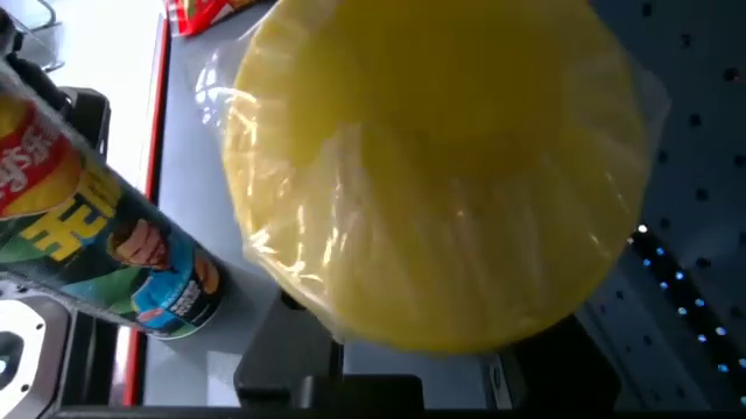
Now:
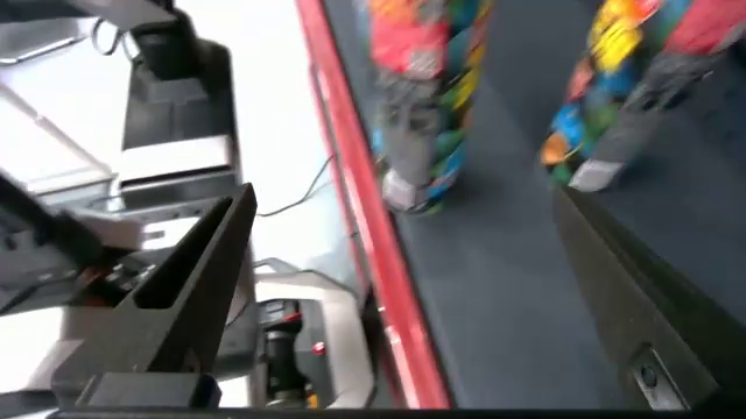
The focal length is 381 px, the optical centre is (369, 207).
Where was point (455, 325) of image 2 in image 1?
out of view
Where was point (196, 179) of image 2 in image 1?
hidden
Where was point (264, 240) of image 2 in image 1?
hidden
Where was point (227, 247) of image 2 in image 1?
on the gripper
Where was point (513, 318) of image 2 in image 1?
out of view
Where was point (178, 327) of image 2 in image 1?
on the gripper
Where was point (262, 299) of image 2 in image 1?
hidden
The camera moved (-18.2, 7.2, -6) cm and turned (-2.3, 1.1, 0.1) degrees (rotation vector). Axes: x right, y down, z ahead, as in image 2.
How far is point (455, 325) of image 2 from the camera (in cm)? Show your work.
Same point in image 1: out of view, so can't triangulate
Estimated depth ≈ 27.9 cm
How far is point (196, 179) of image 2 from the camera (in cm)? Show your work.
Same point in image 1: hidden, so can't triangulate
Estimated depth ≈ 48.6 cm
